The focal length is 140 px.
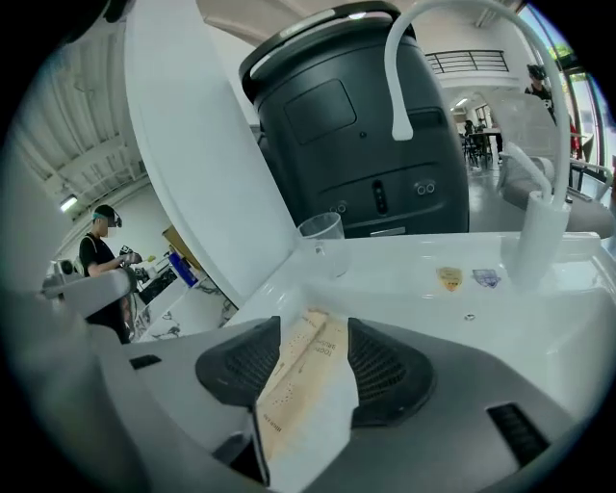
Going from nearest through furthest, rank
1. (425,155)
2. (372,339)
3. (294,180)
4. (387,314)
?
(372,339), (387,314), (425,155), (294,180)

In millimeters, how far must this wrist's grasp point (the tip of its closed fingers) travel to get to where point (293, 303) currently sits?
163

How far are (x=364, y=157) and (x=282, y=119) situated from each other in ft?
0.767

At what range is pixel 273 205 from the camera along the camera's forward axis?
1.197 ft

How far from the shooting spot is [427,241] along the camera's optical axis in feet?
0.676

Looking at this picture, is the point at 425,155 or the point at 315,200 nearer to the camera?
the point at 425,155

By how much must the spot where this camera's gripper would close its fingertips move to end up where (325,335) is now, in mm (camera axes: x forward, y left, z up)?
(94, -29, -80)

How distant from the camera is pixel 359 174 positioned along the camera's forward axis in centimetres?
32.2

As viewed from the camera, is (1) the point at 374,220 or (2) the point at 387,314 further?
(1) the point at 374,220

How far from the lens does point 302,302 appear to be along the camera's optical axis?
25.9cm

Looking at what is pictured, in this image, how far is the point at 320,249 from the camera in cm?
21.9

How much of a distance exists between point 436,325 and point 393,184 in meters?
0.307

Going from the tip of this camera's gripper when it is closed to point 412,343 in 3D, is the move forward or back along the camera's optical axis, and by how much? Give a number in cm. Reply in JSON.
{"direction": "back", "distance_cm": 4.7}

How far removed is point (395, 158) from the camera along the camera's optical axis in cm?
27.5

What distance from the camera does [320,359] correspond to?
0.171 m

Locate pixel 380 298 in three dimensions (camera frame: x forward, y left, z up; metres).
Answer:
(0.202, -0.106, -0.076)

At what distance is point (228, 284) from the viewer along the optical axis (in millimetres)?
274

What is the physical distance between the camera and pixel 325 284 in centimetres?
26.0

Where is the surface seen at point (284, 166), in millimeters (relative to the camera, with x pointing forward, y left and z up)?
(385, 77, 237)

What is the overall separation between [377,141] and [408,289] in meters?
0.312

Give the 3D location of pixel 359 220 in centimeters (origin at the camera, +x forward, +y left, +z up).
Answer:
(38.7, -13.4, 7.7)

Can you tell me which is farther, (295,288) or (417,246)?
(295,288)

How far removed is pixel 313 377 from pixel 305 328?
7.9cm

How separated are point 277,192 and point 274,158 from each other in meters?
0.117

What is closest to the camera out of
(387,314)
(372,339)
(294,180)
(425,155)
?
(372,339)

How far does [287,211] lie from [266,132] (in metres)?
0.247

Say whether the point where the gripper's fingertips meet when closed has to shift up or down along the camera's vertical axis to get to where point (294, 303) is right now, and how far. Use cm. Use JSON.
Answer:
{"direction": "down", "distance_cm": 5.1}
